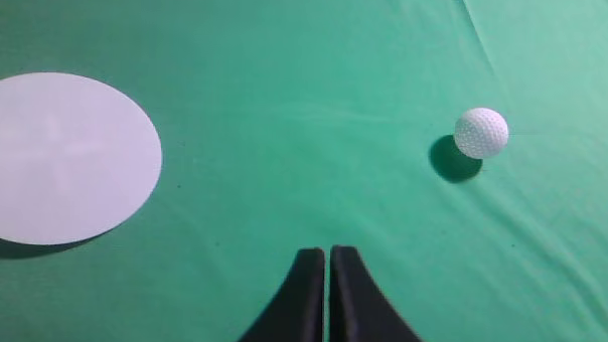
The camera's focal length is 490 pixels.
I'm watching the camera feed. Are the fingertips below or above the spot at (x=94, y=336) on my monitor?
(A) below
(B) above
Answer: (B) above
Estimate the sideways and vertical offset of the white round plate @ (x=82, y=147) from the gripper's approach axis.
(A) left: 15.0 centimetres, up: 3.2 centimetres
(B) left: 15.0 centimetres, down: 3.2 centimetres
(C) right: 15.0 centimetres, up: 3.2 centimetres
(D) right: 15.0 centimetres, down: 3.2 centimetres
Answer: (B) left: 15.0 centimetres, down: 3.2 centimetres
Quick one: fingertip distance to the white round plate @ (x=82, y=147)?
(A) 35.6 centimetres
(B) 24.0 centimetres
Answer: (B) 24.0 centimetres
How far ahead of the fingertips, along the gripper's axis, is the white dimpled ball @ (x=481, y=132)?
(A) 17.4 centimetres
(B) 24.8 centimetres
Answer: (B) 24.8 centimetres
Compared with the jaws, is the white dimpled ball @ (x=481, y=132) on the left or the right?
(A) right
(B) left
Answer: (A) right
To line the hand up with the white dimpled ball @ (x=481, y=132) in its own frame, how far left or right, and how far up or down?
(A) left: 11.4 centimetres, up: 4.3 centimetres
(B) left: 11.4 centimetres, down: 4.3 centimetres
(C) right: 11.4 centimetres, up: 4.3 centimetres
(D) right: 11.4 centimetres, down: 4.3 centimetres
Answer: (D) right: 11.4 centimetres, down: 4.3 centimetres
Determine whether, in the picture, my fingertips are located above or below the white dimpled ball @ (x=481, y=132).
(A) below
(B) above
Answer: (A) below
